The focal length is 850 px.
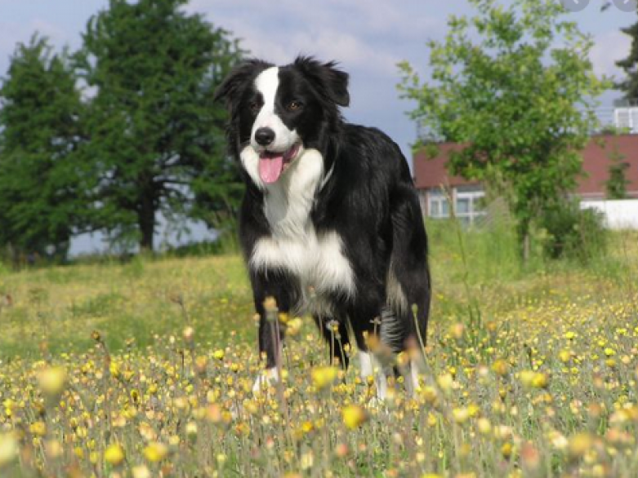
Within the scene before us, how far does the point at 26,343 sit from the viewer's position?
8.44 meters

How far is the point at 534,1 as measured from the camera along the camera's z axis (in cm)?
1749

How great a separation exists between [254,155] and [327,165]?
17.1 inches

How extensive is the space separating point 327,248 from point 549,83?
13.9 m

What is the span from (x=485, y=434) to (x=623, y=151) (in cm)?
4473

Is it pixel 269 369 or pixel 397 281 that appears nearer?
pixel 269 369

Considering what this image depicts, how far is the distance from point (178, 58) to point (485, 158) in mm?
15658

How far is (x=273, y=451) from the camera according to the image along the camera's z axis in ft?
7.64

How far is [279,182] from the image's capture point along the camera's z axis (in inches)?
193

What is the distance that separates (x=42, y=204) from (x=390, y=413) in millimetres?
28189

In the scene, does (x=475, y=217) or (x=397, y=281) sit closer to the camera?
(x=397, y=281)

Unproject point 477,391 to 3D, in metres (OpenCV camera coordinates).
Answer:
(0.65, 0.63, 3.49)

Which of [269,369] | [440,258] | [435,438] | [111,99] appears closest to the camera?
[435,438]

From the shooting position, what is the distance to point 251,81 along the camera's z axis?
15.8 feet

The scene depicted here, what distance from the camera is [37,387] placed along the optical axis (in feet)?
14.0

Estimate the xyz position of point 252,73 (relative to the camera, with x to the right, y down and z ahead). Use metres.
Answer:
(-0.38, -0.95, 4.88)

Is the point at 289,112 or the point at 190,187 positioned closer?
the point at 289,112

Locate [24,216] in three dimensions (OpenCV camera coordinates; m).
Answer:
(-10.17, -0.77, 29.32)

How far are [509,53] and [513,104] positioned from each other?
113cm

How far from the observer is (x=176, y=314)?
1055 centimetres

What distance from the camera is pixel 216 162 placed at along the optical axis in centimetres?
3000

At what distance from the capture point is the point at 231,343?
5718 millimetres

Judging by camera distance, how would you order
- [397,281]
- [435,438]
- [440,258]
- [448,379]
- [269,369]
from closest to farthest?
1. [448,379]
2. [435,438]
3. [269,369]
4. [397,281]
5. [440,258]
